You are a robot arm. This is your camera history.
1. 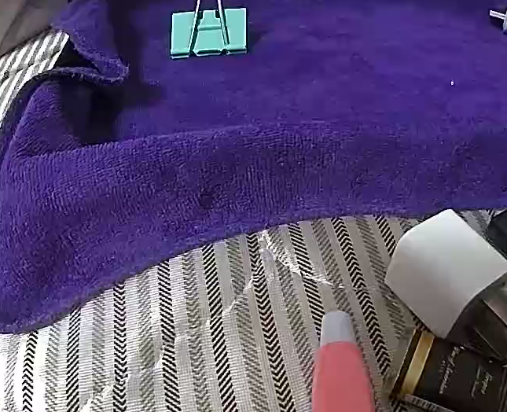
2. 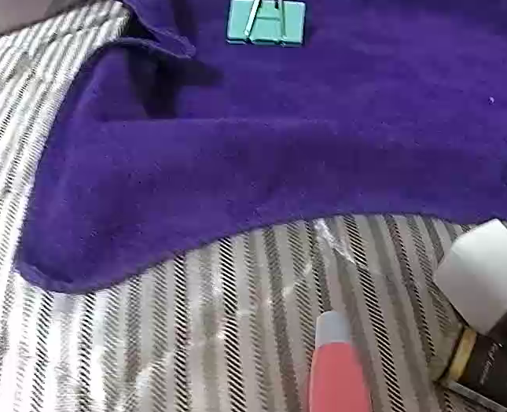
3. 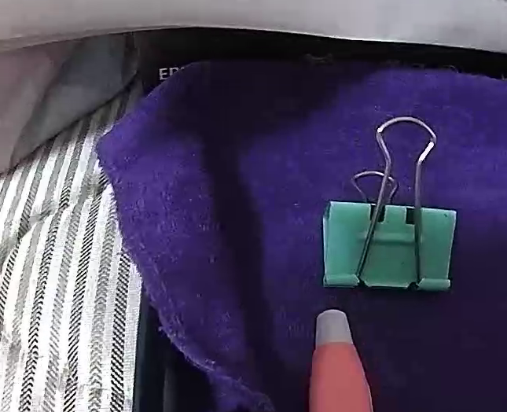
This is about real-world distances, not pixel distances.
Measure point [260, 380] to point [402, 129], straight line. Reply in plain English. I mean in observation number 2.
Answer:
Best guess: 9.7 cm.
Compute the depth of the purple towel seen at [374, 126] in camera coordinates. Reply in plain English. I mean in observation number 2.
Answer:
Looks like 16.3 cm.
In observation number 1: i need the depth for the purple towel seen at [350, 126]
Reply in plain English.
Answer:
It's about 15.5 cm away.
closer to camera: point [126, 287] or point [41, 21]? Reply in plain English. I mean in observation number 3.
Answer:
That's point [41, 21].
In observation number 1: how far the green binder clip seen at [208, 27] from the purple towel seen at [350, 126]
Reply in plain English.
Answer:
It's about 13.9 cm.
